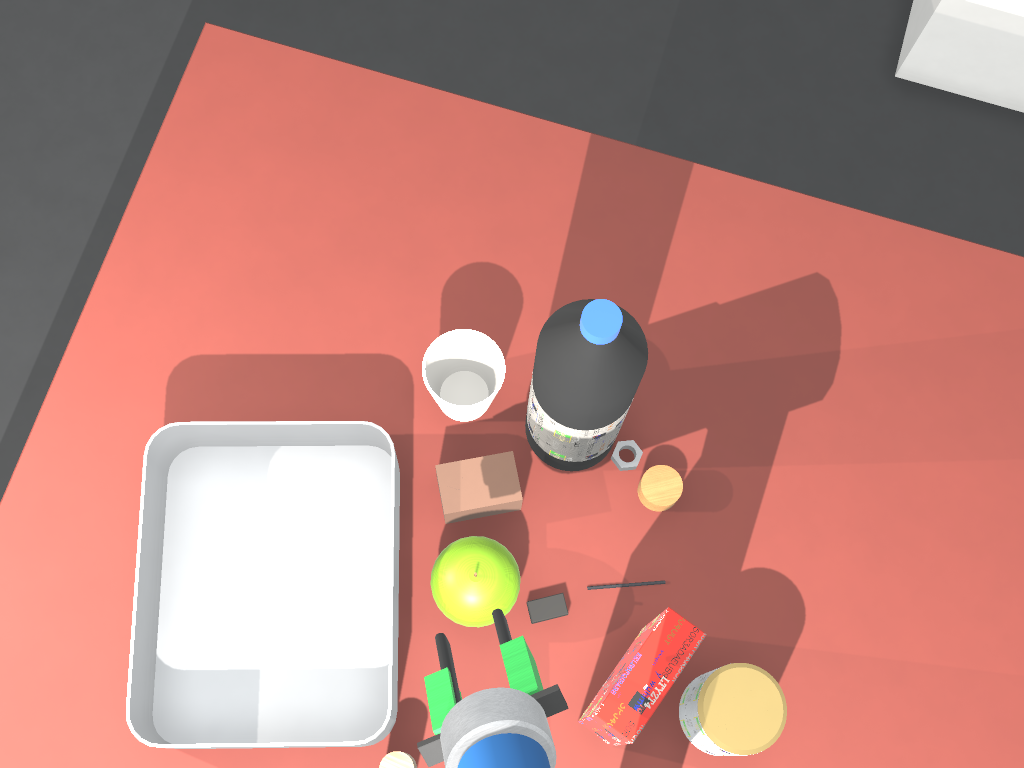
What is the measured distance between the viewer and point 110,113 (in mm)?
2135

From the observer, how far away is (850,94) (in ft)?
7.17

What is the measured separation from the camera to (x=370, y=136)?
1.31m

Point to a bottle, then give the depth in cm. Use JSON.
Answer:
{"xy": [583, 382], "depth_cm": 98.1}

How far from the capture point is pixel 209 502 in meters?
1.20

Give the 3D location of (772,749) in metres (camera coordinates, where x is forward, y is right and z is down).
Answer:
(1.153, 0.234, 0.328)

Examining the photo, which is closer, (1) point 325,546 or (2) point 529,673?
(2) point 529,673

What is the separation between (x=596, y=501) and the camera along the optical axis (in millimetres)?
1213

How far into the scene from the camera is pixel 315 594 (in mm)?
1177

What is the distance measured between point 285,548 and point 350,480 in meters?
0.09

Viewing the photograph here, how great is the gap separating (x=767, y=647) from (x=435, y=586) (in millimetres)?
312

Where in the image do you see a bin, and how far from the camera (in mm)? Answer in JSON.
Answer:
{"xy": [266, 586], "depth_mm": 1178}

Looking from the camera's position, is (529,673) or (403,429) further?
(403,429)

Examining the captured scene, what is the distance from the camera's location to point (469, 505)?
3.802ft

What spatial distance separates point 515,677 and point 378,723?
0.31m

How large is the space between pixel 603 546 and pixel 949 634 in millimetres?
328

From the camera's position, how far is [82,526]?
119.2 cm

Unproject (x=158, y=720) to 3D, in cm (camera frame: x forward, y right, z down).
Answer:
(114.2, -31.4, 29.9)

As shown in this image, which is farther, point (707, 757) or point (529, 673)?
point (707, 757)
